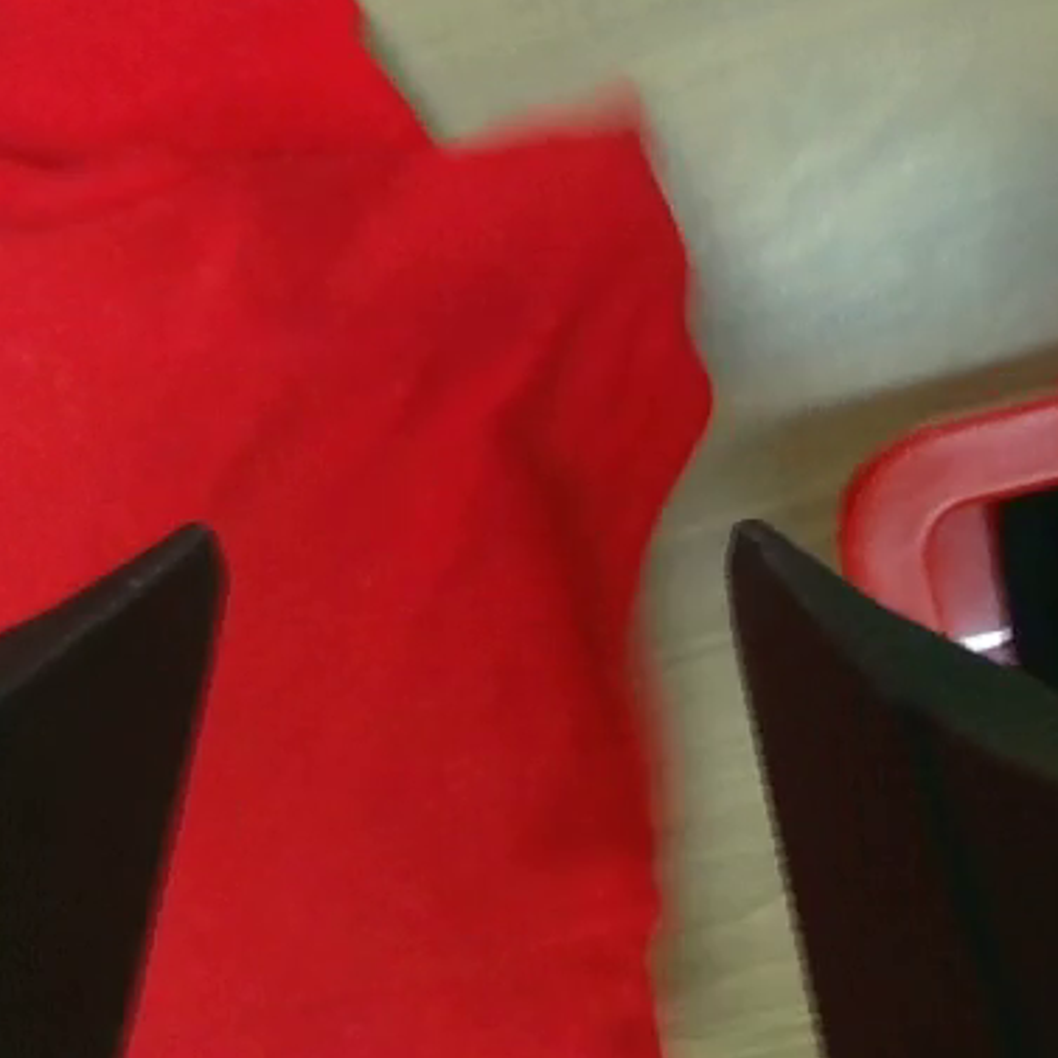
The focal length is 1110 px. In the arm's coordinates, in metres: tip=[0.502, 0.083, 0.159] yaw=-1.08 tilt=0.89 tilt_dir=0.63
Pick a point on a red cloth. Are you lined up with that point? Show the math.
Red cloth: pixel (46, 242)
Spot straight below the gripper: (577, 486)
Offset right in the image ≈ -0.139 m
Offset up in the image ≈ 0.064 m
Image right, in the arm's axes = (cos(yaw), sin(yaw)) = (cos(-1.08), sin(-1.08)) = (0.471, -0.882)
Image up, in the arm's axes = (-sin(yaw), cos(yaw)) = (0.882, 0.471)
Move = offset right * image right + offset up * image up = -0.139 * (0.471, -0.882) + 0.064 * (0.882, 0.471) = (-0.009, 0.153) m
Goal = tip + move = (0.502, 0.083) + (-0.009, 0.153) = (0.493, 0.236) m
Length of the move = sqrt((-0.009)^2 + 0.153^2) = 0.153 m
Lined up (within 0.02 m)? 0.153 >= 0.02, so no
